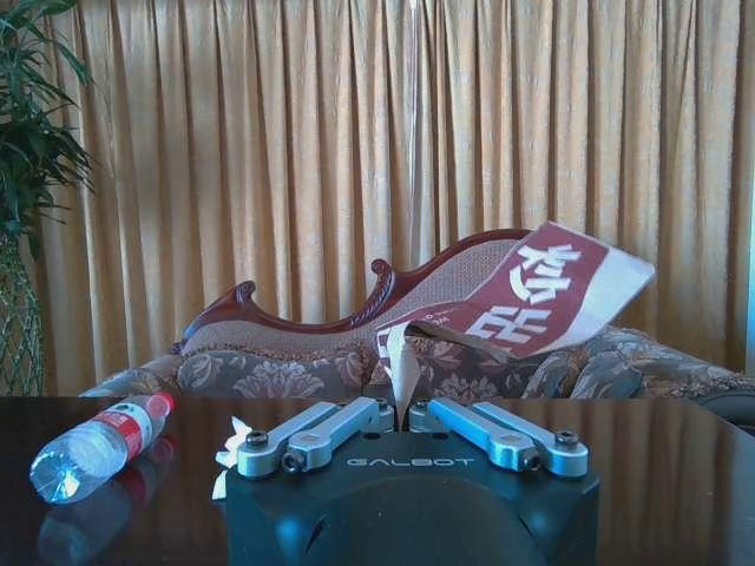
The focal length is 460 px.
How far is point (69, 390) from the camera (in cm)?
256.6
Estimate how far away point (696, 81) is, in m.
2.26
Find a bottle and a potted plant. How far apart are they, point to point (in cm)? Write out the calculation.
Bottle: at (87, 454), depth ≈ 44.5 cm
Potted plant: at (43, 159), depth ≈ 191.2 cm
Gap in the image plane ≈ 130.3 cm
Depth gap = 191.2 - 44.5 = 146.7 cm
Distance = √(gap in the image plane² + depth gap²) = √(130.3² + 146.7²) = 196.2 cm
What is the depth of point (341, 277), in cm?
243.8
